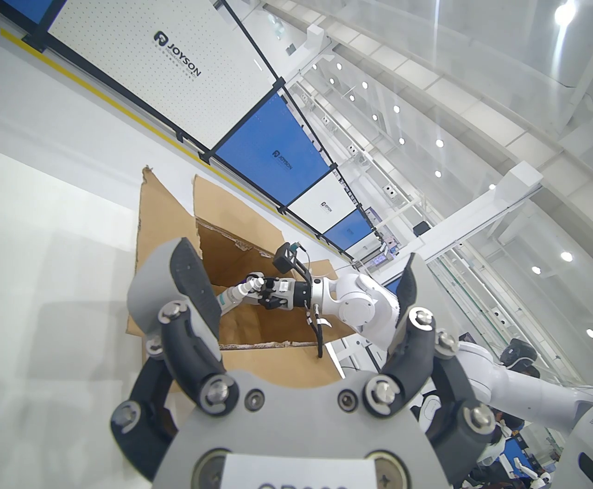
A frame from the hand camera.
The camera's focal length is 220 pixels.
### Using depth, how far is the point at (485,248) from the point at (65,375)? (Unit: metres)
8.83 meters

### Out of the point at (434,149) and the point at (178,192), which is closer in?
The point at (178,192)

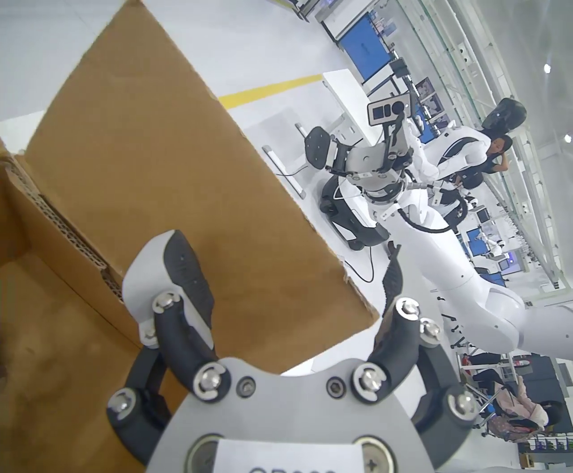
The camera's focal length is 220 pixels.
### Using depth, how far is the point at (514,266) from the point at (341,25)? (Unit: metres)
7.15 meters

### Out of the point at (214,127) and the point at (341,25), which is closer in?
The point at (214,127)

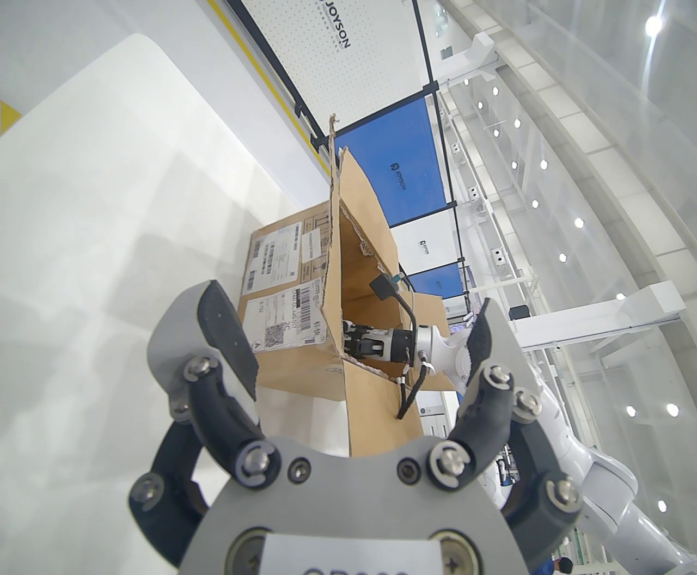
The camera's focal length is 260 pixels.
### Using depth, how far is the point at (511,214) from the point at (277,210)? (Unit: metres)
7.91 meters

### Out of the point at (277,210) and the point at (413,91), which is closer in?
The point at (277,210)

